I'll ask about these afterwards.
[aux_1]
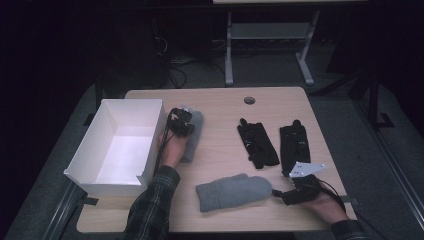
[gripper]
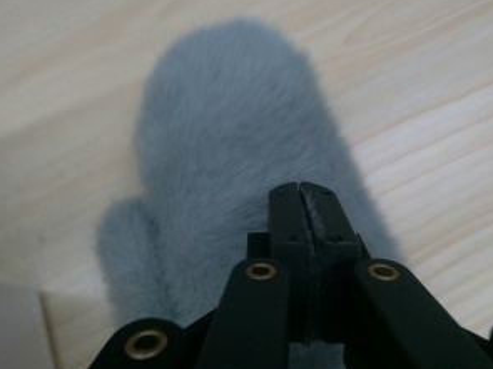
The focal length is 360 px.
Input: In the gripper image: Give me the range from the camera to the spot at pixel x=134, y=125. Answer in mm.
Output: The depth is 174 millimetres.
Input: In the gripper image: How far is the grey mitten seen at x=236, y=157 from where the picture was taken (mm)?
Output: I'd say 150 millimetres.
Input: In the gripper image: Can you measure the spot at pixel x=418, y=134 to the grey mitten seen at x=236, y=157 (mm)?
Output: Just about 79 millimetres.
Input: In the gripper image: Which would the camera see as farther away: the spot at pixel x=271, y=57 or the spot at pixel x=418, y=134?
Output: The spot at pixel x=271, y=57, by depth.
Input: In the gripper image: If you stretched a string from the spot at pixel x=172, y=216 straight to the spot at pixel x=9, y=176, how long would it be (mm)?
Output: roughly 88 millimetres
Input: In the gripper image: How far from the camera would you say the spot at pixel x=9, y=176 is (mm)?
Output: Roughly 172 millimetres from the viewpoint.
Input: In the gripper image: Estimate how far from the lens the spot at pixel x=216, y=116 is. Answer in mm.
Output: Maybe 164 millimetres.
